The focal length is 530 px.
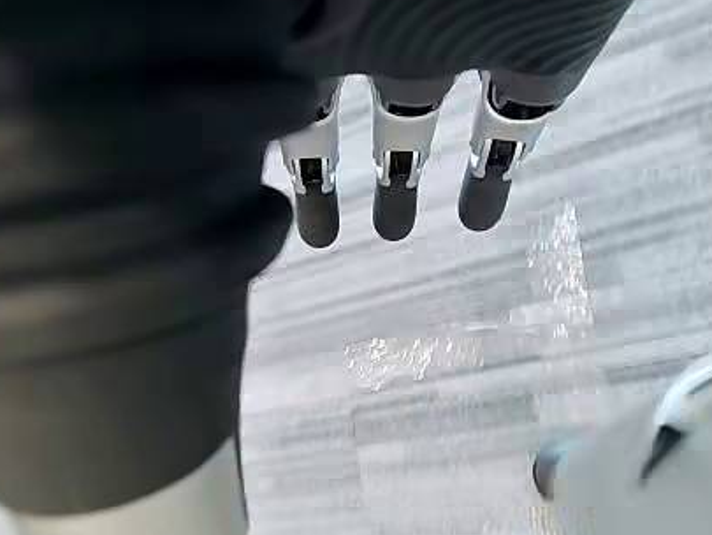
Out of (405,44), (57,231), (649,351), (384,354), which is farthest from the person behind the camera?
(384,354)

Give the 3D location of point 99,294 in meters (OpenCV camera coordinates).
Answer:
(-0.025, 0.003, 0.051)

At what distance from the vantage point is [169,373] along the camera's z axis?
59 mm

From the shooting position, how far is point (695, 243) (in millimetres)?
497

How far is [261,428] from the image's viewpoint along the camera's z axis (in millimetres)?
673

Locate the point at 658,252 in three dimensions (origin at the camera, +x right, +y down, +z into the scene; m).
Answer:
(0.292, -0.014, 0.510)

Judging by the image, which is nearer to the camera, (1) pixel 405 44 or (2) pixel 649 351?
(1) pixel 405 44

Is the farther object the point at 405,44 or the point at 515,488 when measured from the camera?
the point at 515,488

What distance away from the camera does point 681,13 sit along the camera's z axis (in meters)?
0.54

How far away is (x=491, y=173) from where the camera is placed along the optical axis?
159 mm

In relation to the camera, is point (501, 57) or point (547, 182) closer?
point (501, 57)

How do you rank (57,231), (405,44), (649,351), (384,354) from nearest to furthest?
(57,231) < (405,44) < (649,351) < (384,354)

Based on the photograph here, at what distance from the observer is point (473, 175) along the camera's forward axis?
6.54 inches

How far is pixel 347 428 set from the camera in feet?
2.04

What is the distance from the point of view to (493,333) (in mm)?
568

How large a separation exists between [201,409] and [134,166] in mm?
29

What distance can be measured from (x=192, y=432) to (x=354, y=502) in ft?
1.95

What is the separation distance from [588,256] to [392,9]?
1.702 feet

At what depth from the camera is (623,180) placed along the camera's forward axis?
537mm

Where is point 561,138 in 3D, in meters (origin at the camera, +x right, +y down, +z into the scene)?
(0.223, -0.140, 0.573)

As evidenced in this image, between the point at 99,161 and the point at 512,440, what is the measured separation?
21.94 inches

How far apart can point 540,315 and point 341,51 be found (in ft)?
1.69

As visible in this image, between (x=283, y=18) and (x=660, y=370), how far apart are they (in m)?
0.54
